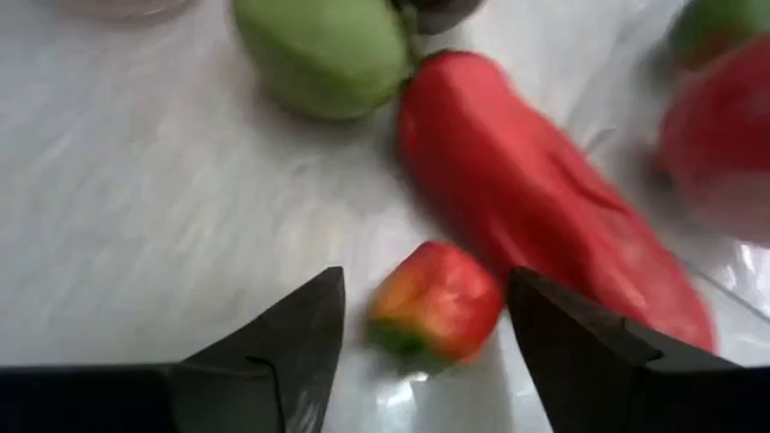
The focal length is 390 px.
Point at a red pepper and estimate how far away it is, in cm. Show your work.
Location: (514, 187)
Endpoints: (497, 271), (599, 176)
Size in the image = √((599 − 497)² + (271 − 176)²) = 139 px
Real size ≈ 3.9 cm
Distance from the camera = focal length × real size / size in the image = 390 × 3.9 / 139 = 10.9 cm
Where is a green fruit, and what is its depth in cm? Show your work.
Location: (325, 43)
Endpoints: (253, 59), (408, 59)
Size in the image = 408 − 253 = 155 px
Real size ≈ 4.3 cm
Distance from the camera = focal length × real size / size in the image = 390 × 4.3 / 155 = 10.8 cm
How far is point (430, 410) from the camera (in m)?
0.107
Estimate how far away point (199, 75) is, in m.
0.135
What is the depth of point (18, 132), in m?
0.116
